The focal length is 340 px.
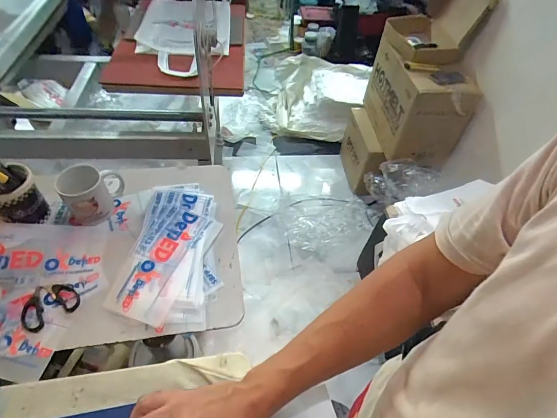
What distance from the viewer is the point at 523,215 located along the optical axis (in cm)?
27.4

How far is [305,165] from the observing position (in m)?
1.89

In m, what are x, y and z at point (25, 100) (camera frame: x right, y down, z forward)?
(-1.059, -0.454, 1.436)

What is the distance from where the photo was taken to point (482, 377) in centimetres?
24.5

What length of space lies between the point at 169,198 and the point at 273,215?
3.101 ft

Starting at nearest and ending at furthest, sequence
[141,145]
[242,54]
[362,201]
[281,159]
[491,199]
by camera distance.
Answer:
[491,199] → [141,145] → [242,54] → [362,201] → [281,159]

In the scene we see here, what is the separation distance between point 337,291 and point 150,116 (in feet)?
3.34

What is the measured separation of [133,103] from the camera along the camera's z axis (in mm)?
1268

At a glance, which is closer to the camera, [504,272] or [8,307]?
[504,272]

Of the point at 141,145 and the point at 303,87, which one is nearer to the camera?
the point at 141,145

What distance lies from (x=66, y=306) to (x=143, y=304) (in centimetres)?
12.9

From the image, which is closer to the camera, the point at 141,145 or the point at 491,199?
the point at 491,199

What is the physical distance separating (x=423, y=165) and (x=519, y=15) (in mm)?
576

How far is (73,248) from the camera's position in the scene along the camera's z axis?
0.65 metres

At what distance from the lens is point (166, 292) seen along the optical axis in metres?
0.60

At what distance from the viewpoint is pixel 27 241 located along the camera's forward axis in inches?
24.91

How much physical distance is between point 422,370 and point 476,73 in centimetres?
125.3

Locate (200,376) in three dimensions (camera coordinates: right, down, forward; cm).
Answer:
(-12.1, 26.1, 53.4)

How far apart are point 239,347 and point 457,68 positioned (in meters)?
1.32

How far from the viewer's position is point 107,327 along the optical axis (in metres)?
0.57

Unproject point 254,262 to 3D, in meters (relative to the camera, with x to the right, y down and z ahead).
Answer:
(-0.102, 0.233, 1.485)

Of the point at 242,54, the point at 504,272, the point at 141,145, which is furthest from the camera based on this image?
the point at 242,54

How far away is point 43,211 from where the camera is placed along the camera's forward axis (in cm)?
67.5
